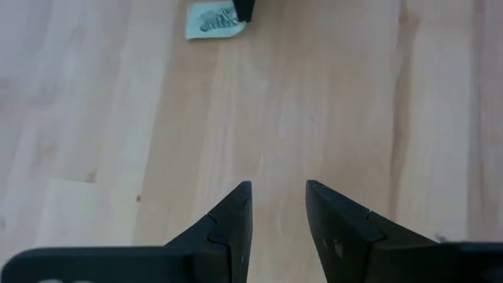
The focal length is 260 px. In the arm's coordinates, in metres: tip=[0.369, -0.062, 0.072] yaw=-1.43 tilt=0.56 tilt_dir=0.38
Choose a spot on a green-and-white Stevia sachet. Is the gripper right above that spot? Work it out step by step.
Green-and-white Stevia sachet: at (214, 23)
Going straight down, the gripper lands at: (283, 191)
Offset right in the image ≈ -0.056 m
Offset up in the image ≈ 0.141 m
Image right, in the arm's axes = (cos(yaw), sin(yaw)) = (cos(-1.43), sin(-1.43)) = (0.140, -0.990)
Image up, in the arm's axes = (-sin(yaw), cos(yaw)) = (0.990, 0.140)
Move = offset right × image right + offset up × image up = -0.056 × (0.140, -0.990) + 0.141 × (0.990, 0.140) = (0.132, 0.075) m
New position = tip + move = (0.369, -0.062) + (0.132, 0.075) = (0.501, 0.013) m
Length of the move = √(0.132² + 0.075²) = 0.152 m
Lined up (within 0.02 m)? 0.152 ≥ 0.02, so no
